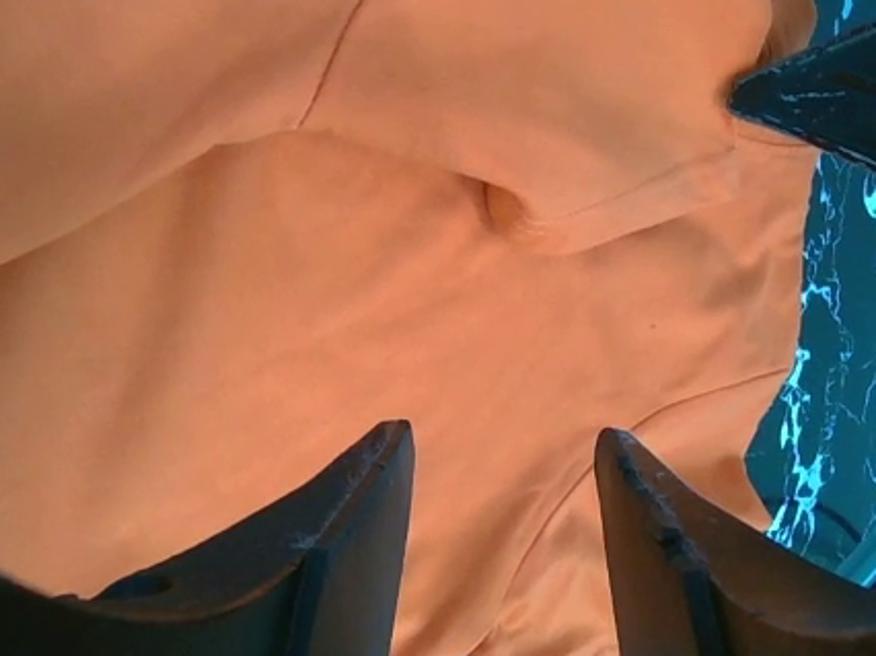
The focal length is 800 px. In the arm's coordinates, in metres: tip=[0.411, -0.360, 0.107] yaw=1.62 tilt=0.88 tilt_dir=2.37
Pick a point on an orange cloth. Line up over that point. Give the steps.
Orange cloth: pixel (266, 149)
Spot straight below the gripper: (281, 332)
Offset right in the picture: about -0.002 m
Offset up in the picture: about 0.048 m
Picture right, in the arm's axes = (cos(yaw), sin(yaw)) = (cos(1.62), sin(1.62)) = (-0.049, 0.999)
Picture up, in the arm's axes = (-sin(yaw), cos(yaw)) = (-0.999, -0.049)
Move = offset right * picture right + offset up * picture up = -0.002 * (-0.049, 0.999) + 0.048 * (-0.999, -0.049) = (-0.048, -0.004) m
Target = tip + move = (0.411, -0.360) + (-0.048, -0.004) = (0.363, -0.364) m
Length of the move = sqrt((-0.048)^2 + (-0.004)^2) = 0.048 m
Lined up already (within 0.02 m)? 0.048 >= 0.02, so no
